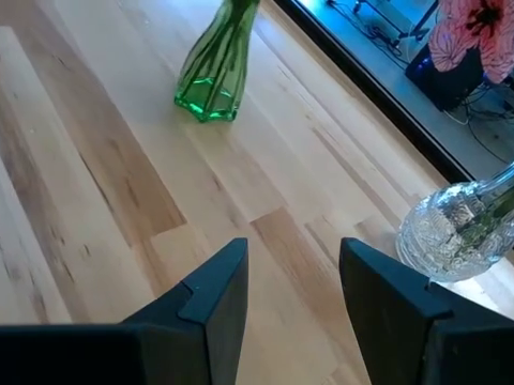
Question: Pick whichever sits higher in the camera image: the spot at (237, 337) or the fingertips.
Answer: the fingertips

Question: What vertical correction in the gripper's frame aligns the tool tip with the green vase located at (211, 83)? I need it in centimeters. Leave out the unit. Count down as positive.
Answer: -3.9

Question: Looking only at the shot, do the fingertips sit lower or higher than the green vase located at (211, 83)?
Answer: lower

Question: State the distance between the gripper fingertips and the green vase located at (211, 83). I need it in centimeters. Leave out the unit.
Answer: 22.8

